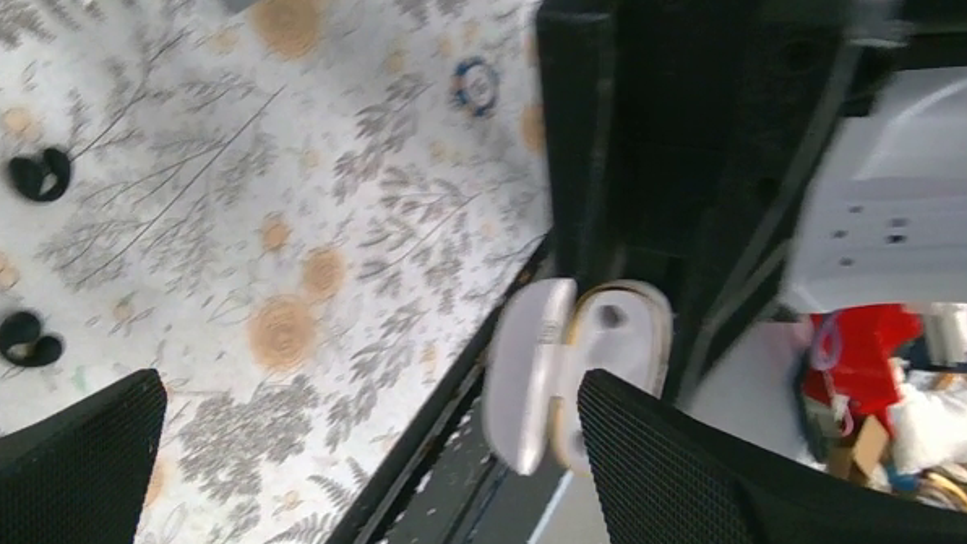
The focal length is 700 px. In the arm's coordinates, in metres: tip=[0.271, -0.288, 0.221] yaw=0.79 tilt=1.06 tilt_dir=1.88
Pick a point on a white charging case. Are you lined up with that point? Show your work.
White charging case: pixel (565, 335)
Spot straight below the gripper: (78, 334)
Gap right in the image ~ 0.061 m
Gap up in the image ~ 0.007 m
Image right, in the arm's axes = (cos(yaw), sin(yaw)) = (cos(0.79), sin(0.79)) = (0.704, 0.710)
Image up, in the arm's axes = (-sin(yaw), cos(yaw)) = (-0.710, 0.704)
Move = gap right * image right + gap up * image up = 0.061 * (0.704, 0.710) + 0.007 * (-0.710, 0.704) = (0.038, 0.048) m
New position = tip + move = (0.271, -0.288) + (0.038, 0.048) = (0.309, -0.240) m
Length of the move = sqrt(0.038**2 + 0.048**2) = 0.061 m
Lined up (within 0.02 m)? 0.061 >= 0.02, so no
